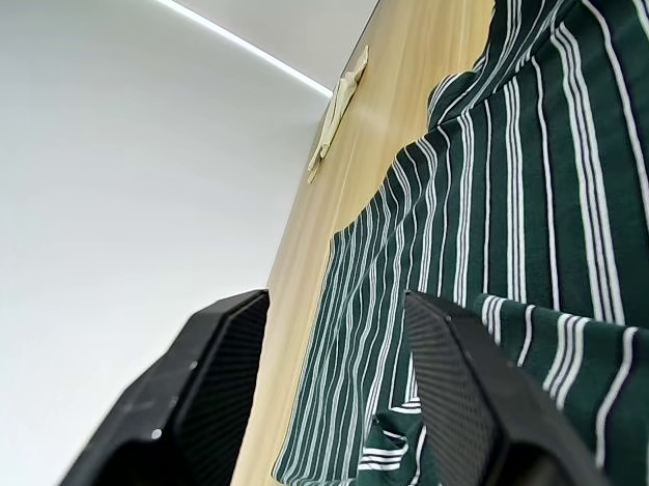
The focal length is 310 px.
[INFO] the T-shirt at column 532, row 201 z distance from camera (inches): 5.7
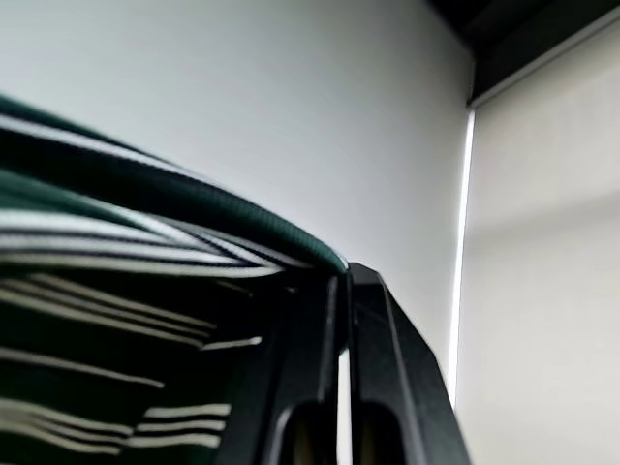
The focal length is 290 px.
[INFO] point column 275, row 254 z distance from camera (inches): 3.3
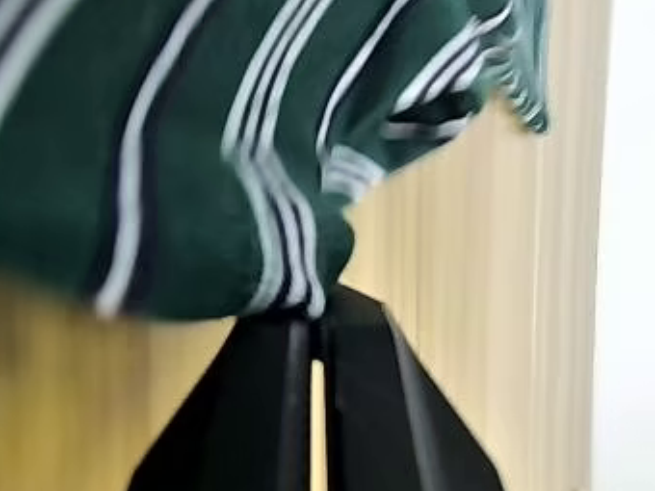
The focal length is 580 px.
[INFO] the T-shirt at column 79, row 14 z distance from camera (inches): 3.1
